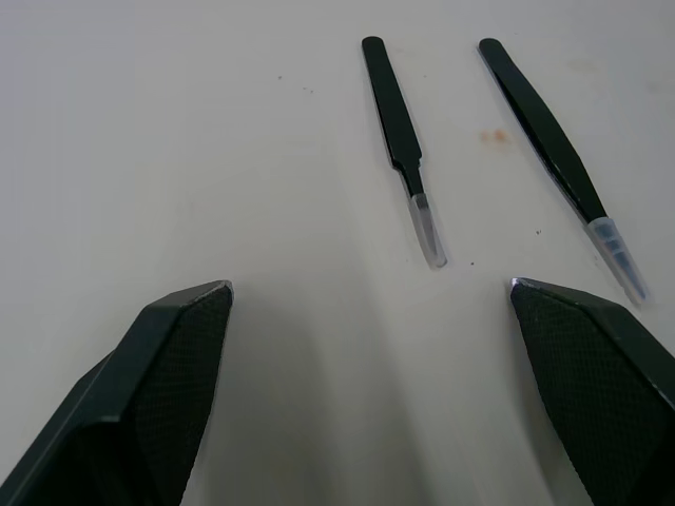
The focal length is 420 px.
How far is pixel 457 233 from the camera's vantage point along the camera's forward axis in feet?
0.377

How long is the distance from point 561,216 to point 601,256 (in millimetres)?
15

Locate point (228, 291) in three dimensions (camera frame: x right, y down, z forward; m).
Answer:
(-0.026, 0.010, 0.101)

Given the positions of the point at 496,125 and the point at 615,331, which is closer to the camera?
the point at 615,331

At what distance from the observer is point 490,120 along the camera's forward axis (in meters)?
0.137

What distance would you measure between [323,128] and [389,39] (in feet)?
0.188

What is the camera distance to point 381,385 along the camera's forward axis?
0.313 feet

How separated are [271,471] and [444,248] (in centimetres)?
6.9

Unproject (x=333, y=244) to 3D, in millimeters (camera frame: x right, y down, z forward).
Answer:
(-1, -2, 114)

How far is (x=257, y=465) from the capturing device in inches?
3.42

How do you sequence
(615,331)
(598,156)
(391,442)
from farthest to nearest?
(598,156) → (391,442) → (615,331)

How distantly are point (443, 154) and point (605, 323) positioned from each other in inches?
2.95

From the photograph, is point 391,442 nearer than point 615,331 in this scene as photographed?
No

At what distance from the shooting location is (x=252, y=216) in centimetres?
12.0

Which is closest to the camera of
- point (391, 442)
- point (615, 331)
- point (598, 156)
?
point (615, 331)

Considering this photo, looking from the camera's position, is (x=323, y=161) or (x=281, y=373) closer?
(x=281, y=373)

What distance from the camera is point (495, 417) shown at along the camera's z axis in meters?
0.091

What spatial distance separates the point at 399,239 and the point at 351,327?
0.028 meters

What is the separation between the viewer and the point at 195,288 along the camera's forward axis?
0.291 ft

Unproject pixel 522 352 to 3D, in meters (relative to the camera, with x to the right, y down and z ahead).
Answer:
(0.044, 0.024, 0.098)

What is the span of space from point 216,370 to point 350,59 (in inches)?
4.94

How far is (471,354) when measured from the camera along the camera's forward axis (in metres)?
0.098

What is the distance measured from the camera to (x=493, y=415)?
0.091 meters
